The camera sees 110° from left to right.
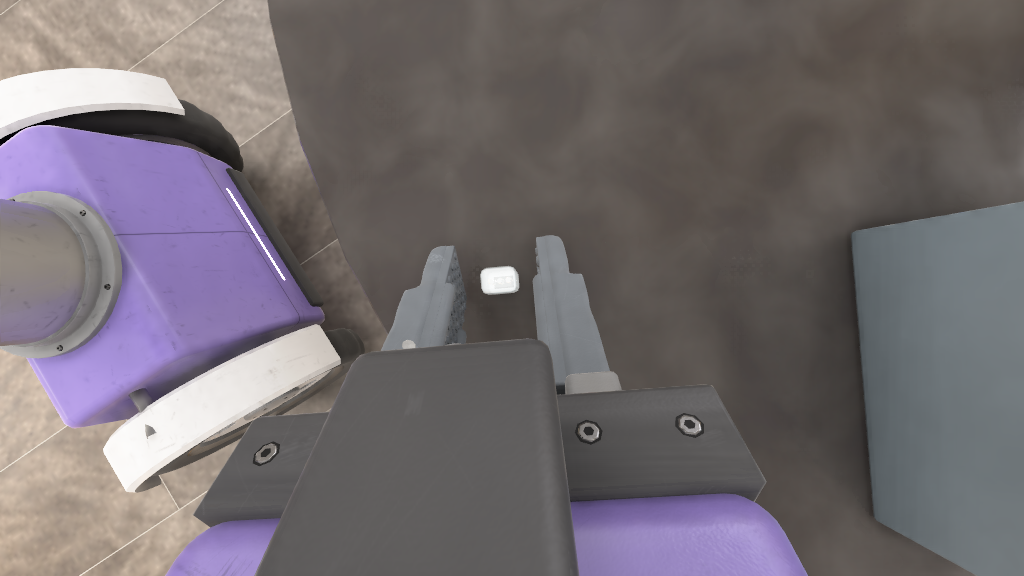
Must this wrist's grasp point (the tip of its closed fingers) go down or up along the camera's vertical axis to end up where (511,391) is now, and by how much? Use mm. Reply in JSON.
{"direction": "down", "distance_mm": 22}

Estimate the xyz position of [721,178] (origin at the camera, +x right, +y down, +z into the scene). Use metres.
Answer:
(0.105, -0.055, 0.184)

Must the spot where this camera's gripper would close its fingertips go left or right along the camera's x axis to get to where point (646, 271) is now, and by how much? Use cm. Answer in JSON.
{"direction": "right", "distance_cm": 7.4}

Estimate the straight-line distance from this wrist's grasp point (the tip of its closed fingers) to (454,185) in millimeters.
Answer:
63

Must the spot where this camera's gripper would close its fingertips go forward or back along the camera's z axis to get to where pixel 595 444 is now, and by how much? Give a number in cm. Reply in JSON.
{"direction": "back", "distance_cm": 9.4}

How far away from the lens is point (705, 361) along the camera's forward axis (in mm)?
183

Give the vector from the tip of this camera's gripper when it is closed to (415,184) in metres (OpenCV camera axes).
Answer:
(-0.046, -0.047, 0.036)

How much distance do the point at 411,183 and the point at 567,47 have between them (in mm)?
108

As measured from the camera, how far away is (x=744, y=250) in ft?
0.601

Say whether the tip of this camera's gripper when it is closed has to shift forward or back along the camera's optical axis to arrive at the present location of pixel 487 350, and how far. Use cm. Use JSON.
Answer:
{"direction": "back", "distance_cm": 10.3}

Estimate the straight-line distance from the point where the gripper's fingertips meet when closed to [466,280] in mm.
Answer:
39

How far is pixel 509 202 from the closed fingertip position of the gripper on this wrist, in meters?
0.049

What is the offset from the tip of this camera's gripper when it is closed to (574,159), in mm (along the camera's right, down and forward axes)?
(38, -58, 31)

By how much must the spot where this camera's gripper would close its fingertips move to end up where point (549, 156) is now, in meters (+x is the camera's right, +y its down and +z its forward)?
(0.025, -0.060, 0.032)

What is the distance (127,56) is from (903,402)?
54.19 inches

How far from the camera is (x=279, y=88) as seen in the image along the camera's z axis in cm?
81.2

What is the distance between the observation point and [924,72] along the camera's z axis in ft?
0.587

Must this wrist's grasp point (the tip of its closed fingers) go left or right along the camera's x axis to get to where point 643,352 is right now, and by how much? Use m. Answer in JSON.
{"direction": "right", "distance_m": 0.072}

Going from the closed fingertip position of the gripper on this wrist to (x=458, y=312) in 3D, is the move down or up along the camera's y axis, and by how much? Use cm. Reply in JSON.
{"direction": "down", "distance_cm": 1.8}

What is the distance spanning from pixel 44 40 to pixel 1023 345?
1.571 meters
